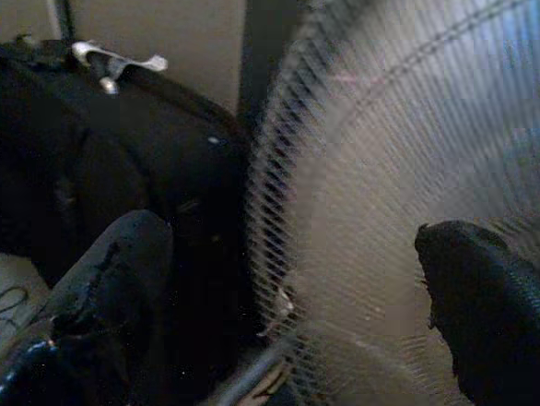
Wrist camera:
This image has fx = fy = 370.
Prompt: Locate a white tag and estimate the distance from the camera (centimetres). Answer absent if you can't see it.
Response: [121, 58], 62.2 centimetres

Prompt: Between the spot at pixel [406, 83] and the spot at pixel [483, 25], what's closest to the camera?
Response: spot at pixel [483, 25]

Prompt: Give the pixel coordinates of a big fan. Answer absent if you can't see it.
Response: [415, 157]

